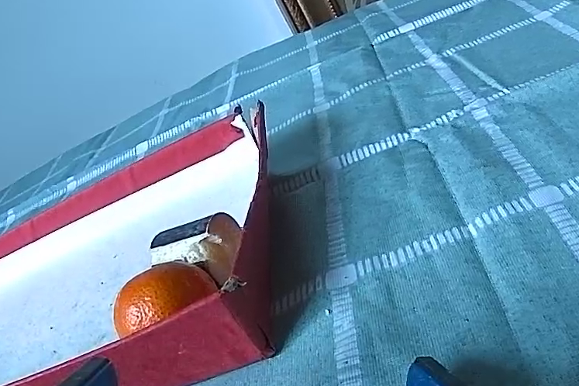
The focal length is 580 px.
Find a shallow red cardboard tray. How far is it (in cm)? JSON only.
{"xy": [219, 332], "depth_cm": 20.3}
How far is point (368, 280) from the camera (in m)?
0.219
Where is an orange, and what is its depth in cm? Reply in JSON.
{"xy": [167, 287], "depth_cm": 21.3}
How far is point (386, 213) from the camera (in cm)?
25.4
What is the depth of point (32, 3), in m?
0.830
